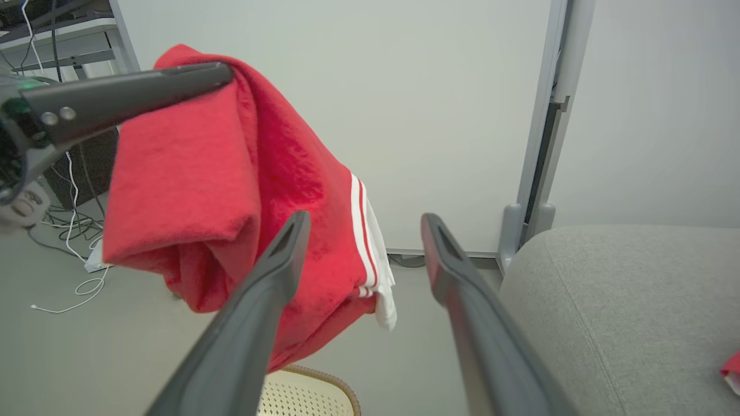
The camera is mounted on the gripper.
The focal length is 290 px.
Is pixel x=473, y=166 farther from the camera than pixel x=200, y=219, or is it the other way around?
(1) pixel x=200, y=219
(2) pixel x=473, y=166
2
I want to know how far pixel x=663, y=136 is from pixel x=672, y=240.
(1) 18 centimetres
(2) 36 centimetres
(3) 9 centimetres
2
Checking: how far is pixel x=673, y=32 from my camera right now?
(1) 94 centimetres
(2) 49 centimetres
2
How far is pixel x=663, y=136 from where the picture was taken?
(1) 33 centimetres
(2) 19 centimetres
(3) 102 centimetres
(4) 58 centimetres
4
